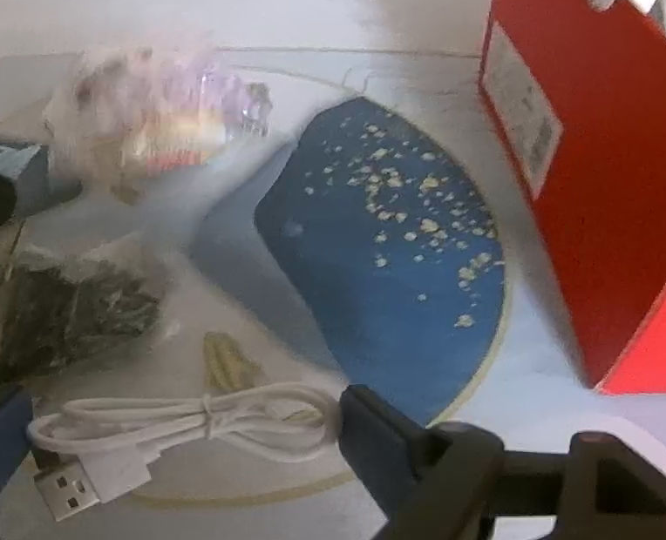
**Question:** Compare the spot at pixel (93, 170) with the spot at pixel (508, 421): which one is closer to the camera?
**Answer:** the spot at pixel (508, 421)

**Question:** If you measured straight from the spot at pixel (508, 421) to the spot at pixel (593, 361) with a ruler, what would you get? A rough figure will do.
**Answer:** approximately 4 centimetres

**Question:** depth from camera for the spot at pixel (110, 359)
A rough figure will do.
**Answer:** approximately 20 centimetres

